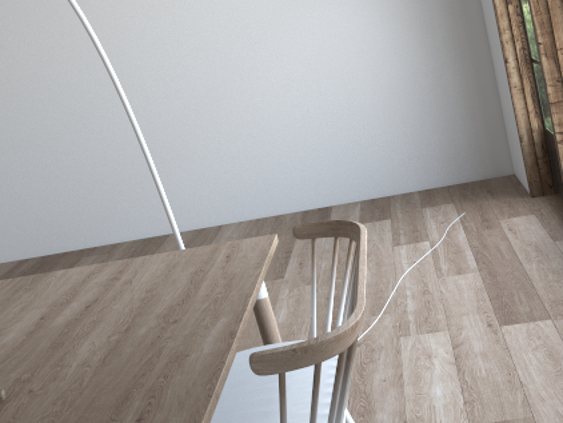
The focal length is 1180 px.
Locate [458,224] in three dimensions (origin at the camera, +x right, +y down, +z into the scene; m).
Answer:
(1.02, 0.07, 7.30)

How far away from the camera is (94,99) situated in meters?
8.76

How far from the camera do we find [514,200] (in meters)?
7.71

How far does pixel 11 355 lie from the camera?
299cm

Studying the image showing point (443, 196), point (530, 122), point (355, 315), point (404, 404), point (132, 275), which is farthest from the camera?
point (443, 196)

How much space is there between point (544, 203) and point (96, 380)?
522 centimetres

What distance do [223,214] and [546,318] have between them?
3993 millimetres

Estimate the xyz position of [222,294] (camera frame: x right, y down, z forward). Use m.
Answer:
(-0.16, 0.22, 3.25)

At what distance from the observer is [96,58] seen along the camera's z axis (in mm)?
8695

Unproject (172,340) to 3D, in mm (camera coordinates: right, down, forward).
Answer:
(-259, 311, 2857)

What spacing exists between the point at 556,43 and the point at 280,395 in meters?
3.74

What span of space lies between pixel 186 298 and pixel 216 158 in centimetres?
553

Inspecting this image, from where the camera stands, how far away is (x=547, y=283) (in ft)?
18.6

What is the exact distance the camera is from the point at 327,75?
28.2ft

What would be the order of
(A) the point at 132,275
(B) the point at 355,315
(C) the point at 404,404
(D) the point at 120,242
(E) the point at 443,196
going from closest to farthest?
(B) the point at 355,315
(A) the point at 132,275
(C) the point at 404,404
(E) the point at 443,196
(D) the point at 120,242

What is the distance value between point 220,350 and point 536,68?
508cm

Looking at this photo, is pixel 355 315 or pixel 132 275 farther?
pixel 132 275

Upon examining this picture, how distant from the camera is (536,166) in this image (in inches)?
302

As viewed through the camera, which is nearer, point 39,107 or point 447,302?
point 447,302

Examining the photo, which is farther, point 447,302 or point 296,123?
point 296,123

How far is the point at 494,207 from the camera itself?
7617mm

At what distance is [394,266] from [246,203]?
244 cm

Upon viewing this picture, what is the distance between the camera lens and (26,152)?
29.1 feet
